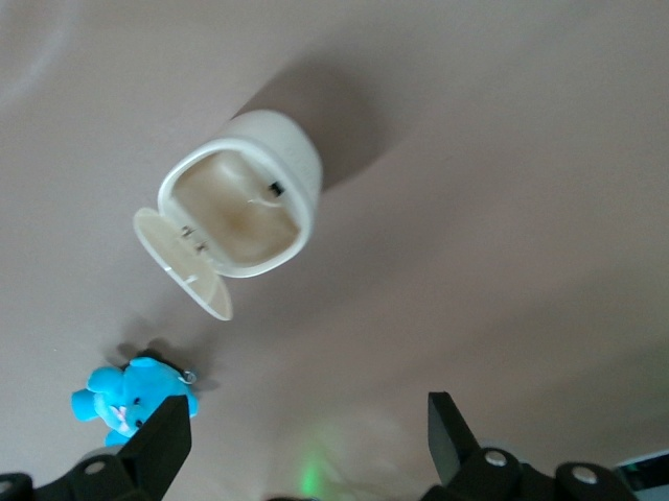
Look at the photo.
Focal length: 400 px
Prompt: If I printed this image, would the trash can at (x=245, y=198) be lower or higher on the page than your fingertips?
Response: The trash can at (x=245, y=198) is higher in the image.

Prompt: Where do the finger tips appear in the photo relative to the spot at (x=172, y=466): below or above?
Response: In the photo, the finger tips are above the spot at (x=172, y=466).

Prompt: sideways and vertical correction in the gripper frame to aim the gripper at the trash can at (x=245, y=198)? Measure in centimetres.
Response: The alignment correction needed for the trash can at (x=245, y=198) in the tool frame is 9 centimetres left and 7 centimetres up.

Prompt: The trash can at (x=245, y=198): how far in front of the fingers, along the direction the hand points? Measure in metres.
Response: Counting only the direction the gripper points, the trash can at (x=245, y=198) is ahead of the jaw tips by 0.29 metres.

